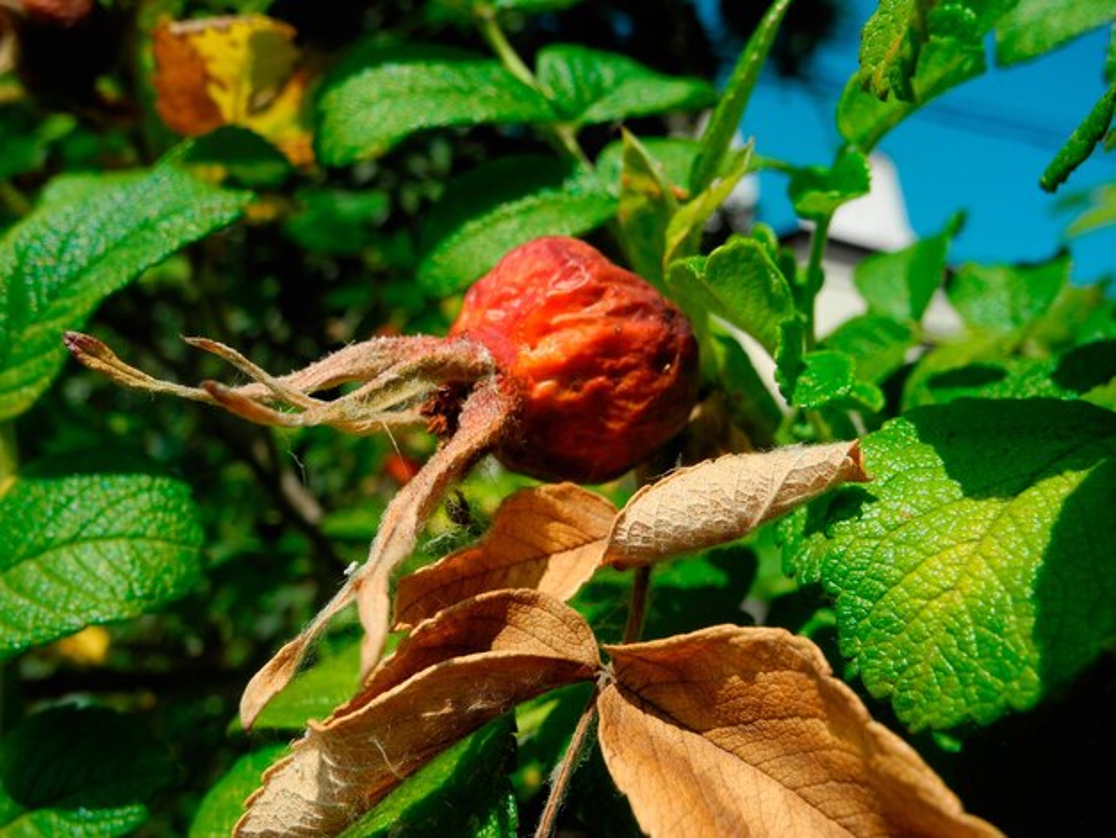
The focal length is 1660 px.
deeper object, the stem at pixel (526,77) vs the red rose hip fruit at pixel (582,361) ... The stem.
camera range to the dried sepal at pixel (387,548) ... 147 mm.
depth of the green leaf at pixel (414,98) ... 204 mm.
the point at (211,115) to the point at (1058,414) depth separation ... 86 mm.
